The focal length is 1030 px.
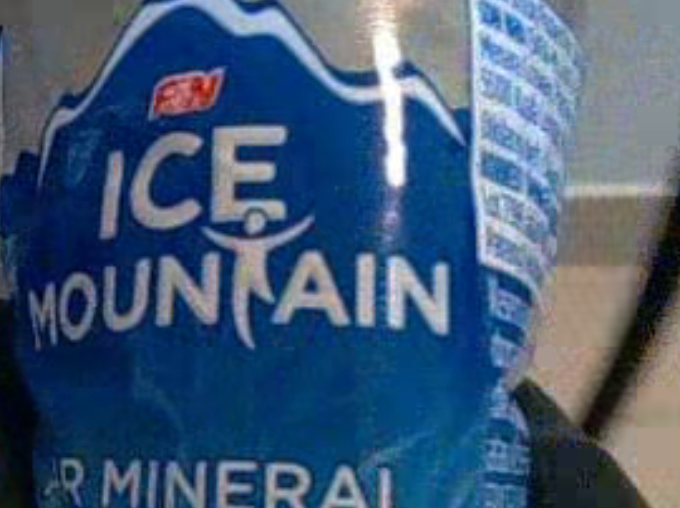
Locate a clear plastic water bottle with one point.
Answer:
(275, 282)

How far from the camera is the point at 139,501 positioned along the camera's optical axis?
0.061m

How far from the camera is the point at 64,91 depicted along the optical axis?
6.8cm

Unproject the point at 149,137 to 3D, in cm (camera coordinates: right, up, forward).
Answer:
(-1.2, 0.7, 6.4)

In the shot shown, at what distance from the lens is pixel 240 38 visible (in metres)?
0.064

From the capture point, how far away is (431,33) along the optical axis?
0.067m

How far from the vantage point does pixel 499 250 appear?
0.222ft

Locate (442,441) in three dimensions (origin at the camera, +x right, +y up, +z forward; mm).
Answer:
(6, -11, 63)

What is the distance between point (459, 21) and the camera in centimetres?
6.9

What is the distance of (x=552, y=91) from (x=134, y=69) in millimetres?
29

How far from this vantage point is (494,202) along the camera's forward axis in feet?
0.222

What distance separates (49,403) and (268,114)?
2.4 centimetres

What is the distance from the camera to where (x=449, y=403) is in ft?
0.208
